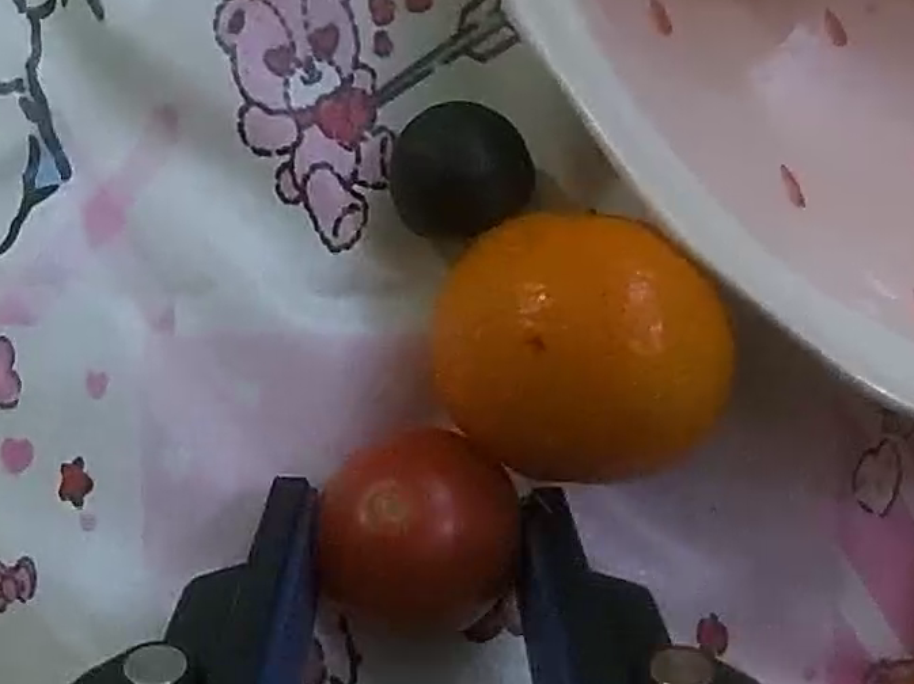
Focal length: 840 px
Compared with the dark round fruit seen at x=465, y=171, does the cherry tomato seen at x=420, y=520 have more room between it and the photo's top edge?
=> yes
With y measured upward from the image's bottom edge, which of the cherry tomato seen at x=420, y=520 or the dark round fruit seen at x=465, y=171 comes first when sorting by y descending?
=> the dark round fruit
